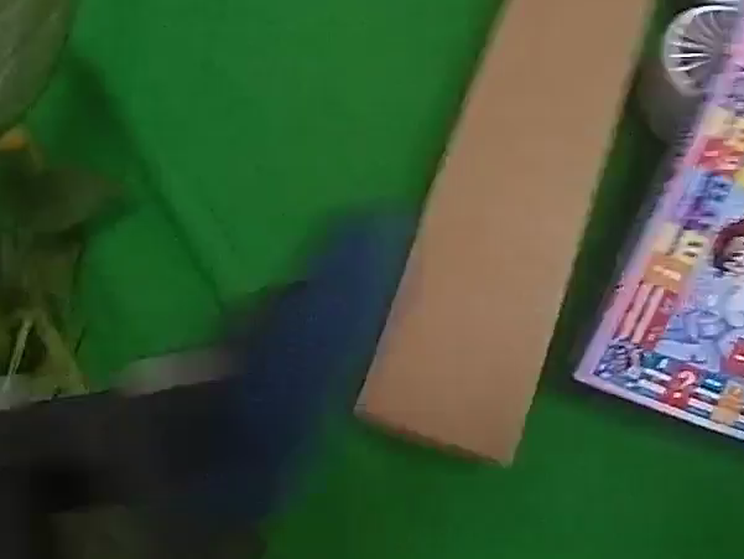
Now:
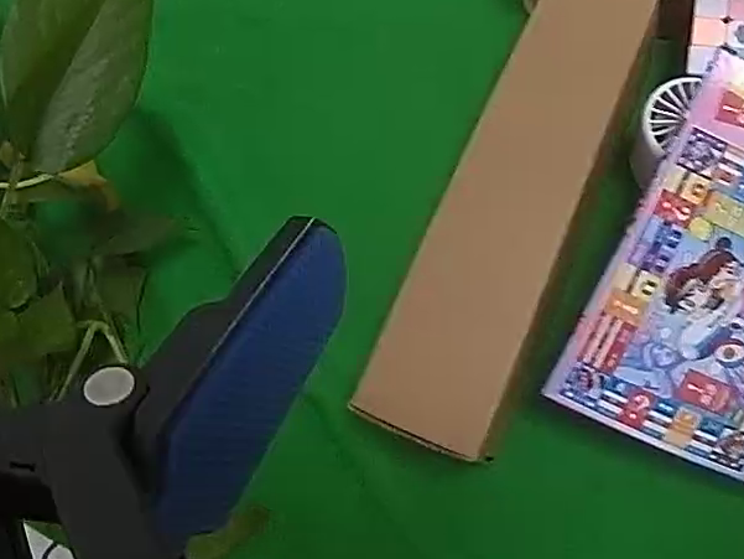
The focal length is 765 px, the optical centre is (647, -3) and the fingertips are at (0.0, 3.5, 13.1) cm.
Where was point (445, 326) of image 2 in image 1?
[461, 309]
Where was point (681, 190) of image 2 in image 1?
[727, 136]
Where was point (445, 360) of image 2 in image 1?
[471, 348]
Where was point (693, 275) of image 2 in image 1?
[741, 233]
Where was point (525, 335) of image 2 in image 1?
[558, 312]
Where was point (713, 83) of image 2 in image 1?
out of view
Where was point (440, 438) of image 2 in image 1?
[466, 440]
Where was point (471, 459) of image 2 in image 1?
[500, 461]
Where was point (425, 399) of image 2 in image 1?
[445, 399]
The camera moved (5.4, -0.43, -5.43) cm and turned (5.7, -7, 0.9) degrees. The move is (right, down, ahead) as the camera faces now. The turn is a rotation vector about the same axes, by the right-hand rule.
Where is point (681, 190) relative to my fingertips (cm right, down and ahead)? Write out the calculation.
Match in image 1: (727, 136)
Lens distortion: small
With the camera's turn undone = (727, 136) rotated by (-5.7, 7, -0.9) degrees = (829, 218)
Shift in x = 829 - 681 = 148 px
Pixels from centre = 829 - 647 = 182 px
Depth = (focal length × move right - pixels from centre × move ahead) / shift = (765 × 5.4 - 182 × (-5.43)) / 148 = (4131 - (-988.26)) / 148 = 5119.26 / 148 = 34.6 cm
Right of the camera ≈ 1.6 cm
Down from the camera ≈ 8.9 cm
From the fingertips = (right, down, depth) - fingertips = (1.6, 8.9, 34.6) - (0.0, 3.5, 13.1) = (1.6, 5.4, 21.5) cm
Between the fingers? no
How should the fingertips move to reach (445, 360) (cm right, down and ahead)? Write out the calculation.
Match in image 1: (471, 348)
Lens distortion: large, but it mostly cancels out here
With the camera's turn undone = (471, 348) rotated by (-5.7, 7, -0.9) degrees = (567, 439)
Shift in x = 567 - 445 = 122 px
Pixels from centre = 567 - 647 = -80 px
Depth = (focal length × move right - pixels from centre × move ahead) / shift = (765 × 5.4 - (-80) × (-5.43)) / 122 = (4131 - 434.4) / 122 = 3696.6 / 122 = 30.3 cm
Right of the camera ≈ -8.9 cm
Down from the camera ≈ 16.0 cm
From the fingertips = (right, down, depth) - fingertips = (-8.9, 16.0, 30.3) - (0.0, 3.5, 13.1) = (-8.9, 12.5, 17.2) cm
Between the fingers? no
